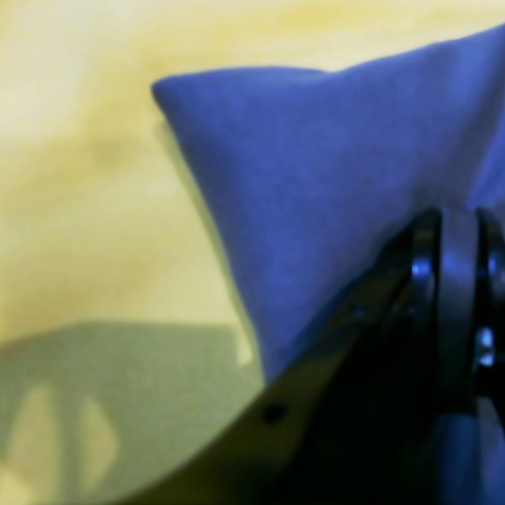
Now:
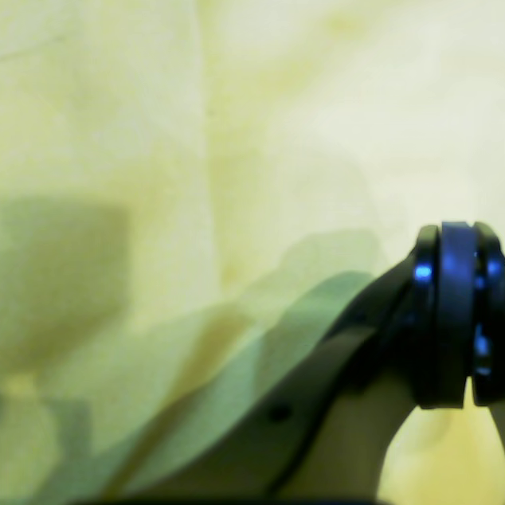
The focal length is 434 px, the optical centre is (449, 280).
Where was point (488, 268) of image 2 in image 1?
on the gripper
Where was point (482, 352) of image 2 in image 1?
on the gripper
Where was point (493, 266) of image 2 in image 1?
on the gripper
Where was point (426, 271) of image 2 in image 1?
moved
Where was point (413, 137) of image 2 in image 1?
[93, 204]
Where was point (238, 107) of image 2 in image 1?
out of view
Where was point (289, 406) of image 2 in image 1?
on the gripper
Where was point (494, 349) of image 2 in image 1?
on the gripper
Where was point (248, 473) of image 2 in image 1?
on the gripper
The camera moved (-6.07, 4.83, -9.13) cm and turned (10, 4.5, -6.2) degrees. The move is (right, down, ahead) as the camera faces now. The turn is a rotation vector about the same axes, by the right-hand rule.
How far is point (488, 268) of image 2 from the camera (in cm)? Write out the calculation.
Match in image 1: it moves with the camera, so can't triangulate
Depth by eye ~ 10.0 cm
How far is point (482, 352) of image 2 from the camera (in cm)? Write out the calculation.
Match in image 1: it moves with the camera, so can't triangulate
Depth by eye ~ 9.9 cm
